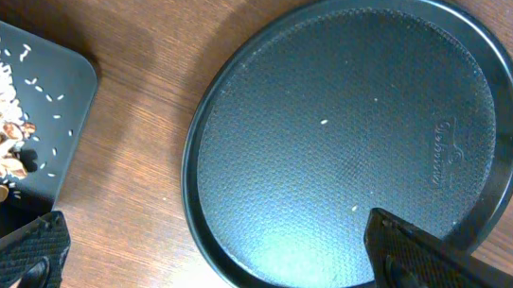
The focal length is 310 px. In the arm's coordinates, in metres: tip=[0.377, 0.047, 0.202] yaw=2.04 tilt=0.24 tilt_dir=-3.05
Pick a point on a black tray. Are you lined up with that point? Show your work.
Black tray: pixel (356, 118)
Where the gripper would land: (200, 105)
Gap right in the image ≈ 0.164 m
Gap up in the image ≈ -0.017 m
Image right, in the arm's axes = (cos(yaw), sin(yaw)) = (cos(2.04), sin(2.04)) = (-0.452, 0.892)
Image up, in the arm's axes = (-sin(yaw), cos(yaw)) = (-0.892, -0.452)
Move = gap right * image right + gap up * image up = 0.164 * (-0.452, 0.892) + (-0.017) * (-0.892, -0.452) = (-0.059, 0.154) m
New position = tip + move = (0.377, 0.047) + (-0.059, 0.154) = (0.318, 0.201) m
Length of the move = sqrt((-0.059)^2 + 0.154^2) = 0.165 m
Lined up (within 0.02 m)? 0.165 >= 0.02, so no
